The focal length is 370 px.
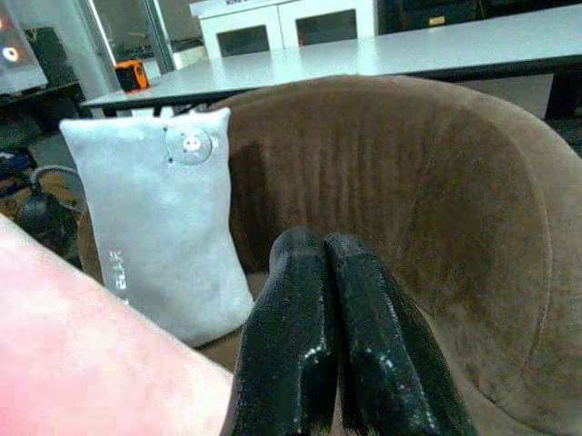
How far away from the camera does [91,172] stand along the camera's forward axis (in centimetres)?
57.7

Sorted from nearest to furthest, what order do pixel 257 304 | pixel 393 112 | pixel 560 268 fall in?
pixel 257 304, pixel 560 268, pixel 393 112

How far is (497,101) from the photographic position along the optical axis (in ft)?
1.872

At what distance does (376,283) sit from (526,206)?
459 millimetres

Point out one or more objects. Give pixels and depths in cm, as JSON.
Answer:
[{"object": "brown backrest", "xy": [409, 181], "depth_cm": 60.9}, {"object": "white table", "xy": [364, 55], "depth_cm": 99.0}]

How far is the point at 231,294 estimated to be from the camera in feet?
2.048

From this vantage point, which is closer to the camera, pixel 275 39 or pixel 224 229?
pixel 224 229

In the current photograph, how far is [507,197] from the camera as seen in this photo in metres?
0.464

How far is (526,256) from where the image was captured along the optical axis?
16.56 inches

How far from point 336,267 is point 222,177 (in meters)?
0.576

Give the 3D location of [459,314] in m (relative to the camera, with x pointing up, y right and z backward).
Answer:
(-0.140, 0.239, -0.523)

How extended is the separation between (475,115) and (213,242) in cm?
45.7

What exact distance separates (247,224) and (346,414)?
27.66 inches

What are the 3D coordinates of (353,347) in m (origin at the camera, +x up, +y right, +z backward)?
(-0.022, 0.010, -0.061)

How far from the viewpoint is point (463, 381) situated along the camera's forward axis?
52.5 centimetres

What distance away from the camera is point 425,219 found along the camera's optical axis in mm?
587

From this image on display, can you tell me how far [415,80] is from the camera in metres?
0.656

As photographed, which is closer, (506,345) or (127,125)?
(506,345)
